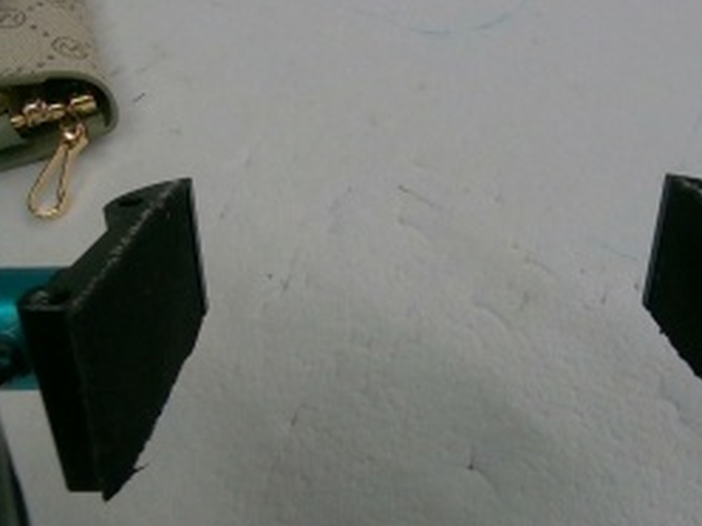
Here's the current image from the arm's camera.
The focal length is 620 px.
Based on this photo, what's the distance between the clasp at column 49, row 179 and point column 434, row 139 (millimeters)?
106mm.
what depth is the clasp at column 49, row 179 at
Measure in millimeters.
163mm.
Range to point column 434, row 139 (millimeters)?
181mm.
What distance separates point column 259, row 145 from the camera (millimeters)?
176mm.
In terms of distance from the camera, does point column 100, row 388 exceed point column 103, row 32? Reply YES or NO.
NO.
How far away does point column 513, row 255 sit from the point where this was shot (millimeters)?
158mm.
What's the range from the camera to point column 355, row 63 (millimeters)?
198mm.
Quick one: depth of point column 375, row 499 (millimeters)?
124mm.
